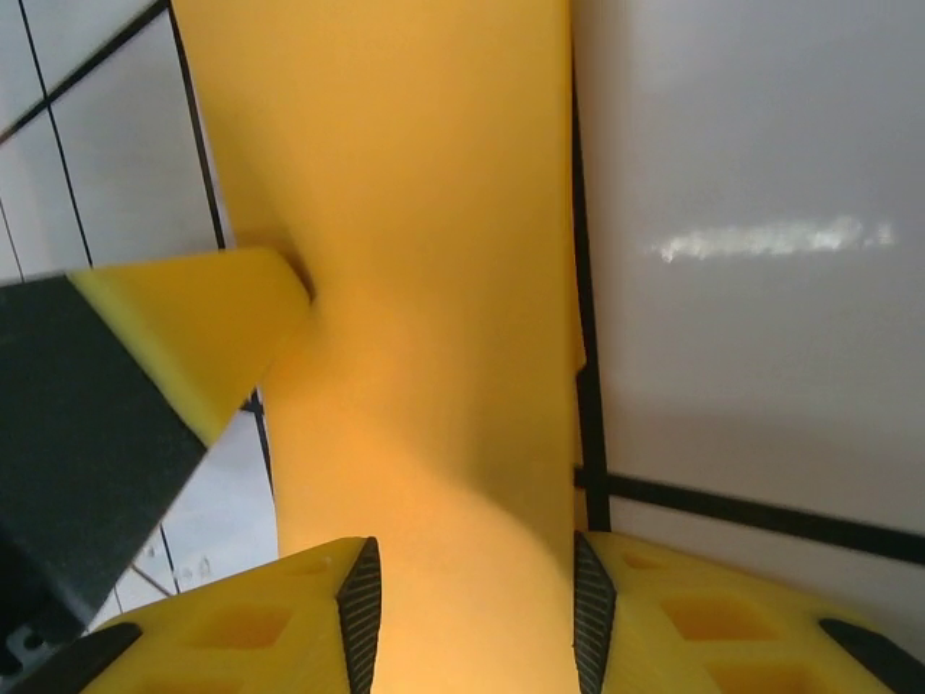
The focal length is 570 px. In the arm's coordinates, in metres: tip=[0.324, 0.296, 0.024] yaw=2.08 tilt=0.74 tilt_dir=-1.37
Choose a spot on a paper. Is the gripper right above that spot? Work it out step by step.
Paper: at (421, 217)
Where the gripper would land: (513, 535)
Error right in the picture: about -0.019 m
Error up in the picture: about 0.055 m
Picture right, in the arm's axes = (cos(yaw), sin(yaw)) = (cos(2.08), sin(2.08)) = (-0.487, 0.873)
Picture up, in the arm's axes = (-sin(yaw), cos(yaw)) = (-0.873, -0.487)
Move = error right * picture right + error up * picture up = -0.019 * (-0.487, 0.873) + 0.055 * (-0.873, -0.487) = (-0.039, -0.043) m
Goal = tip + move = (0.324, 0.296) + (-0.039, -0.043) = (0.285, 0.253) m
Length of the move = sqrt((-0.039)^2 + (-0.043)^2) = 0.058 m
Lined up (within 0.02 m)? 0.058 >= 0.02, so no
